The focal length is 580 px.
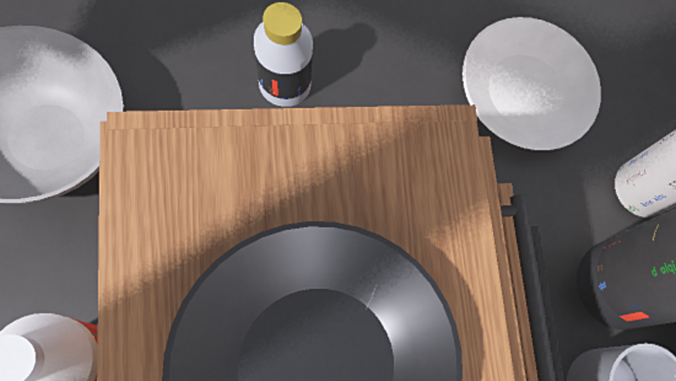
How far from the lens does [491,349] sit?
30.6cm

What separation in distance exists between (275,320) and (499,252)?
0.137 metres

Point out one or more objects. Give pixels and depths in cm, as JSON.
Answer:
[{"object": "plate", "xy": [531, 84], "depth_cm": 59.3}]

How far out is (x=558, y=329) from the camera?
1.698 ft

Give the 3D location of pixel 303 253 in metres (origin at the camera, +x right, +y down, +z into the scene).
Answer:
(-0.017, 0.033, 0.301)

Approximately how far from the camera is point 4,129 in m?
0.538

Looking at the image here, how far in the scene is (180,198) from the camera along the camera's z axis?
32.2 cm

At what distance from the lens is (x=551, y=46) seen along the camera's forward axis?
1.965ft

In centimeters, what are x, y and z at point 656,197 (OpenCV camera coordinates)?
(29.6, 0.6, 51.0)

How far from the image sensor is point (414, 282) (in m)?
0.295

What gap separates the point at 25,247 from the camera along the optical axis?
51.2cm

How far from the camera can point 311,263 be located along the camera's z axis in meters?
0.304
